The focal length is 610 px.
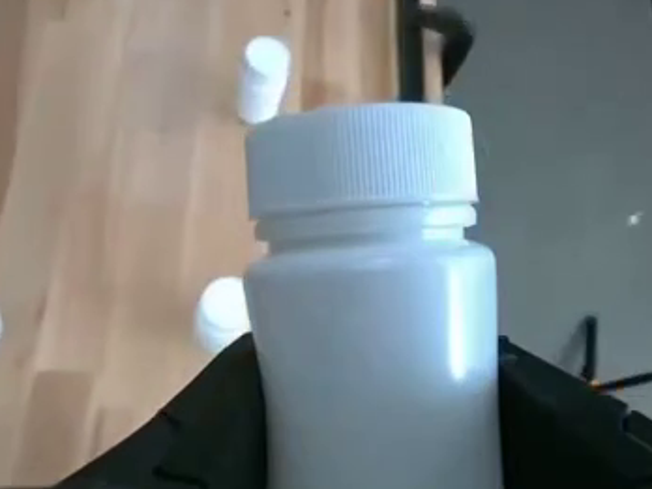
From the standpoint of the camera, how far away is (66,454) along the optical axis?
0.399m

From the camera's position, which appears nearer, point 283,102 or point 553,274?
point 283,102

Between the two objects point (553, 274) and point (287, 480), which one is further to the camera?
point (553, 274)

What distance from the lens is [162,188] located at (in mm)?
487

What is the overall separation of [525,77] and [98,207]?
164.8cm

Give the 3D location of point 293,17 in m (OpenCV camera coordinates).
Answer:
(-0.031, -0.218, 0.586)

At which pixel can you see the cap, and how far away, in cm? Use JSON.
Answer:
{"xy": [362, 154], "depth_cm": 7.7}

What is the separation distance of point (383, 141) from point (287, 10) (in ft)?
1.822

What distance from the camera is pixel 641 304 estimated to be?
5.366ft

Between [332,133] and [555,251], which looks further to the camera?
[555,251]

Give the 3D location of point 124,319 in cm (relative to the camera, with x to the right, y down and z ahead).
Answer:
(-14.7, 5.5, 44.1)

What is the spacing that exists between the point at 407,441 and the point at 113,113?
1.581 ft

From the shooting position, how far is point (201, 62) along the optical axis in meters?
0.541

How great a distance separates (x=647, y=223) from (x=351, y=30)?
1473 millimetres

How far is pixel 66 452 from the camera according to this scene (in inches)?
15.71

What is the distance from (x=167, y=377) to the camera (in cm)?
43.3

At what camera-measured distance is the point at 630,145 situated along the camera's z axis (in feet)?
6.058

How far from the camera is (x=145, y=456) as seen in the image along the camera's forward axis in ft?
0.207

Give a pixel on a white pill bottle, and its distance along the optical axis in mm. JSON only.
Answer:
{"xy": [370, 347], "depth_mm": 76}
